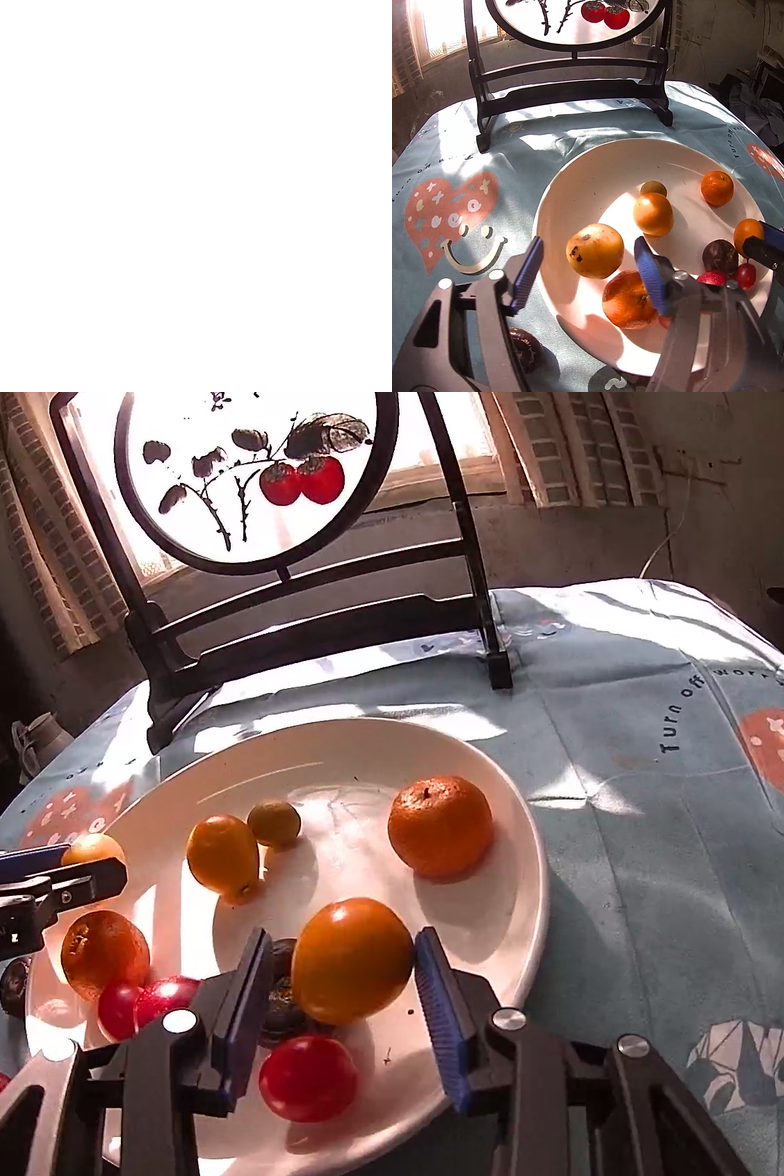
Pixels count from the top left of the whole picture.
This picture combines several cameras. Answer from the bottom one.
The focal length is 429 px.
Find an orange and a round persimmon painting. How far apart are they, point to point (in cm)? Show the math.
Orange: pixel (353, 960), depth ≈ 10.7 cm
Round persimmon painting: pixel (249, 468), depth ≈ 26.8 cm
Difference across the image ≈ 36.3 cm
Depth difference = 26.8 - 10.7 = 16.1 cm
Total distance = sqrt(difference across the image^2 + depth difference^2) = sqrt(36.3^2 + 16.1^2) = 39.7 cm
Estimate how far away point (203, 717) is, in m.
0.427
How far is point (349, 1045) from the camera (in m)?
0.138
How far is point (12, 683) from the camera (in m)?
1.138
